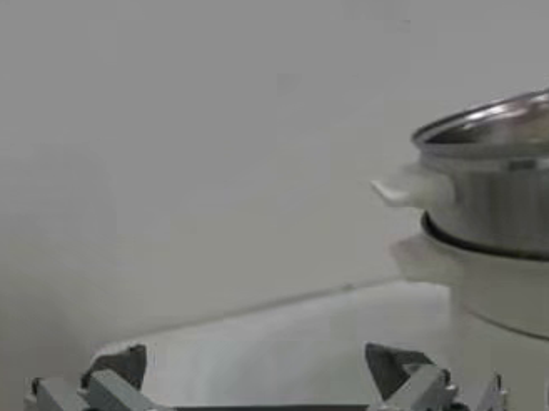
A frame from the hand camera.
the depth at the handle at x=418, y=187? Answer: 15.2 inches.
